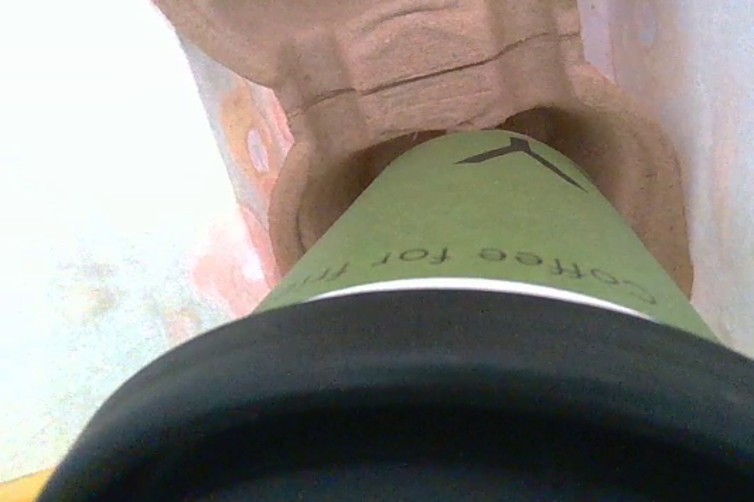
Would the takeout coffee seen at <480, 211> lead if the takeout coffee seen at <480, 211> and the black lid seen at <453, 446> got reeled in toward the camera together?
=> no
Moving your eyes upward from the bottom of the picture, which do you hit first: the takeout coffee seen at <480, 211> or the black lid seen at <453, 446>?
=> the black lid
